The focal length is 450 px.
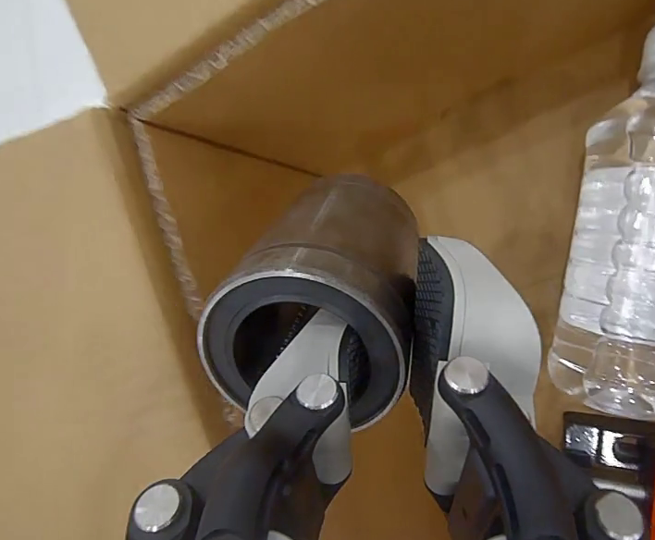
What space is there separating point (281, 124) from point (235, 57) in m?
0.057

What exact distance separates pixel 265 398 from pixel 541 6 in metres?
0.187

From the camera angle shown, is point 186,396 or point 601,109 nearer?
point 186,396

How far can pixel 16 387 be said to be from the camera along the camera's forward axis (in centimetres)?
16.9

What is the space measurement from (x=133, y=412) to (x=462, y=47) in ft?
0.624

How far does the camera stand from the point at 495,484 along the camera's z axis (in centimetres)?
7.6

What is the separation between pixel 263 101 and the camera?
0.187m

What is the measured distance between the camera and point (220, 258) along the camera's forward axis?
0.196 meters

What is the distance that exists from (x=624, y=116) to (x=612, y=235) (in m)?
0.053

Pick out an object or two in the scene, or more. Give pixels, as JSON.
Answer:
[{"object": "clear water bottle", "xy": [653, 221]}, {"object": "dark metal cylinder sleeve", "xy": [325, 259]}]

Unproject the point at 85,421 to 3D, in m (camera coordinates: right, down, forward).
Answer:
(-0.079, 0.051, 0.164)

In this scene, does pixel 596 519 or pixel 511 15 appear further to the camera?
pixel 511 15

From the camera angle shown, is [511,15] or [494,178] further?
[494,178]

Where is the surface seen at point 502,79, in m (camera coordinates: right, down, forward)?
(0.097, -0.104, 0.235)

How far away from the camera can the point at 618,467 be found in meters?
0.227

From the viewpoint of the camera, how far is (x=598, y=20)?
19.7 centimetres

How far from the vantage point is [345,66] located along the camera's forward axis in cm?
17.8

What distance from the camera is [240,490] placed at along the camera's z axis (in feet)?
0.254
